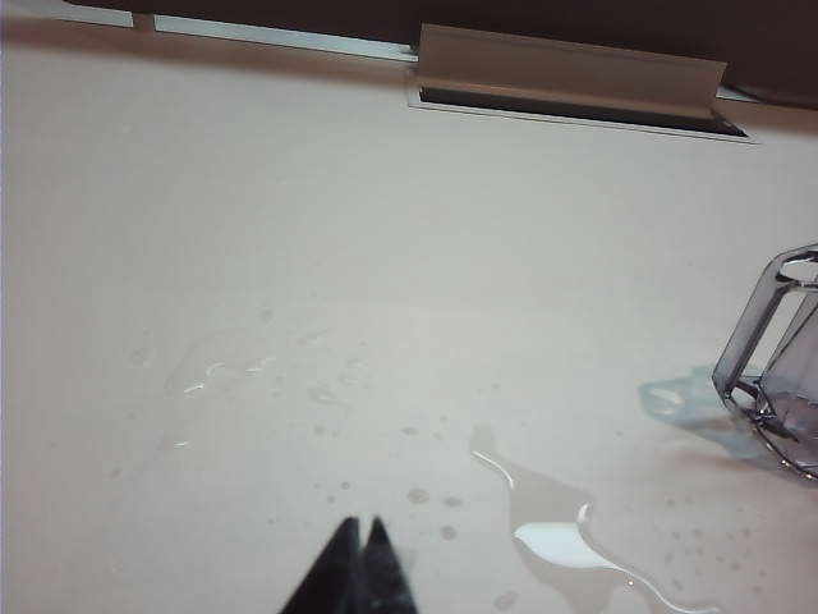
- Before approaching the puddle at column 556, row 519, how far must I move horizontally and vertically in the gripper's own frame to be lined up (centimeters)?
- Move the gripper 6.4 cm right and 11.2 cm down.
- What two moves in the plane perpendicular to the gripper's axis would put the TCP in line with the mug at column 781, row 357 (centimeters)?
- To center the mug at column 781, row 357 on the tool axis, the gripper moves 17.8 cm right and 7.4 cm down.
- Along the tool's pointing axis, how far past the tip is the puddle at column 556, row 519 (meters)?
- 0.102 m from the fingertips.
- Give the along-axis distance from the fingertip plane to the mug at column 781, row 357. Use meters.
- Approx. 0.166 m.
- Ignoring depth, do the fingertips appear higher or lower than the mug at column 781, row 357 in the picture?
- In the picture, the fingertips appear lower than the mug at column 781, row 357.
